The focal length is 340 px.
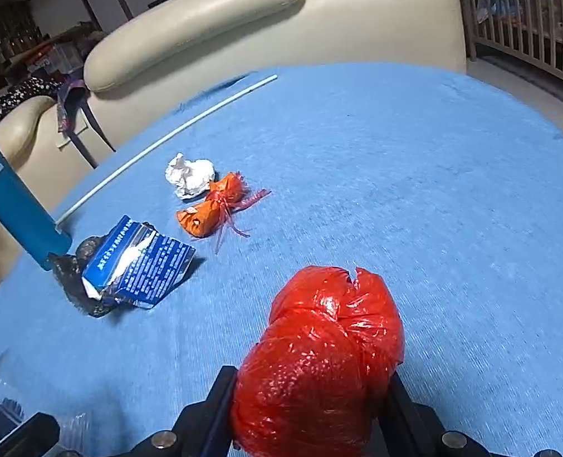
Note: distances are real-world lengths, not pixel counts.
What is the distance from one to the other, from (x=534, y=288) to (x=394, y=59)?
0.679 meters

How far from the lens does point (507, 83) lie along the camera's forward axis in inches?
65.73

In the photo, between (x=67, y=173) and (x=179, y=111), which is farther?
(x=67, y=173)

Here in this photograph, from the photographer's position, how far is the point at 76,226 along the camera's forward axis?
0.488 m

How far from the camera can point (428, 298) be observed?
198 mm

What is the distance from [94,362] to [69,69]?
3490 mm

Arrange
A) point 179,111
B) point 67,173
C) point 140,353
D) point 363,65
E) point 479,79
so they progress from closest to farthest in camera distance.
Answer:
point 140,353 < point 363,65 < point 179,111 < point 67,173 < point 479,79

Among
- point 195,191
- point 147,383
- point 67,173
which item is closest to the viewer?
point 147,383

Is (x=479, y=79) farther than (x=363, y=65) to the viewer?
Yes

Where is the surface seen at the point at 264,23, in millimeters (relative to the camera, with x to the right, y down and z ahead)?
(-43, -443, 638)

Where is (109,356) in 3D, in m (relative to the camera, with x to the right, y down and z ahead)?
(-0.151, 0.104, 0.255)

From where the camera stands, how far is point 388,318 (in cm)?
10.3

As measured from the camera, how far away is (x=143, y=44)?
1.981 feet

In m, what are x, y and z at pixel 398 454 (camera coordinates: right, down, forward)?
(0.031, 0.059, 0.072)

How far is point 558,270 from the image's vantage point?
0.571 feet

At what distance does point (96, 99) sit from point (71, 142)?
13.3 centimetres

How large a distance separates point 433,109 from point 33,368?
21.83 inches

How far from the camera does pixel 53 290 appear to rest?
0.376 metres

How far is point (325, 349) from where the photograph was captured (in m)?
0.093

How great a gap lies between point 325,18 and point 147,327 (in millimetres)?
683

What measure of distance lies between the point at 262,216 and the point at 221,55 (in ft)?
1.728

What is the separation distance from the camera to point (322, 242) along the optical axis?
0.266 meters

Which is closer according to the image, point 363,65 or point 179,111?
point 363,65
